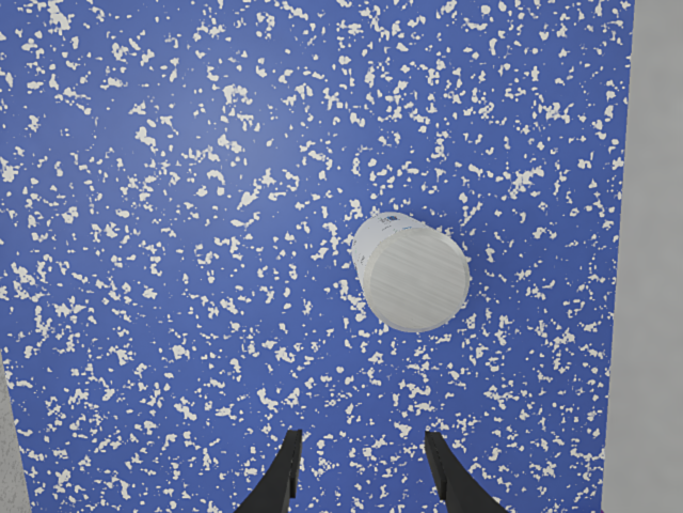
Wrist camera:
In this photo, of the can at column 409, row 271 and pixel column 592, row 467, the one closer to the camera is the can at column 409, row 271.
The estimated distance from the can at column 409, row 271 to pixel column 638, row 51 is 1.110 m.
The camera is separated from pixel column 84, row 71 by 0.359 m.
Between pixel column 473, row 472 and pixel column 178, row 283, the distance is 0.328 m.
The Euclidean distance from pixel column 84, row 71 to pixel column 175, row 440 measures 0.325 m.
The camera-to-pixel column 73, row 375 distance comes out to 0.404 m.
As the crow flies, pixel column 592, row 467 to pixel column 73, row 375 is 0.494 m.
